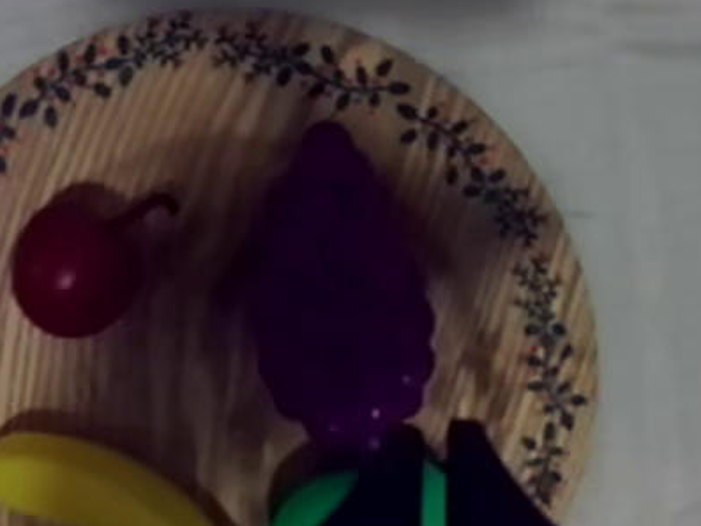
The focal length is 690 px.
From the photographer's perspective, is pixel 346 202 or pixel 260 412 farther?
pixel 260 412

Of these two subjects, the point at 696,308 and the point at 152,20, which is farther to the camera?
the point at 696,308

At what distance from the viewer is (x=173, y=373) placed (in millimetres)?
259

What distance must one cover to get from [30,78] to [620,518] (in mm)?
323

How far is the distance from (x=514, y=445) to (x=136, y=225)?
177mm

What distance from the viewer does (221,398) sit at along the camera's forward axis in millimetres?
263

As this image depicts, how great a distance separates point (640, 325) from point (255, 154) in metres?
0.182

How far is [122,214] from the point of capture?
0.759ft

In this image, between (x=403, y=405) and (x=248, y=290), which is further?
(x=248, y=290)

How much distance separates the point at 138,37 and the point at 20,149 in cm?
6.1

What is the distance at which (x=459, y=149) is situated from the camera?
0.265 metres

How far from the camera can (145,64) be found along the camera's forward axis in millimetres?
243

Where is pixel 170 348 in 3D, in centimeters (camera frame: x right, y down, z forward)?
(-7.0, 3.2, 25.8)

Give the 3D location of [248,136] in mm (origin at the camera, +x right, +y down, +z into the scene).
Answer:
(-39, -47, 254)

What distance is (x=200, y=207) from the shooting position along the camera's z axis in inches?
10.04

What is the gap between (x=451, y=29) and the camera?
0.265m

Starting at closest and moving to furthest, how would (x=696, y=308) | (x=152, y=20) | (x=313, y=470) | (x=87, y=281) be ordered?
(x=87, y=281), (x=152, y=20), (x=313, y=470), (x=696, y=308)

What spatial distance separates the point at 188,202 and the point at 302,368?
0.079m

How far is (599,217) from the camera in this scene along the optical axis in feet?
0.921

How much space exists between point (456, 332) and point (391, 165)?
0.072 metres

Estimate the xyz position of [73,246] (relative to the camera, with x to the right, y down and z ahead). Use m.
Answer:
(-0.091, -0.006, 0.212)

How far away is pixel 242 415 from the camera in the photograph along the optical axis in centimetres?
26.5

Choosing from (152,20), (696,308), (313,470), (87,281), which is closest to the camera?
(87,281)
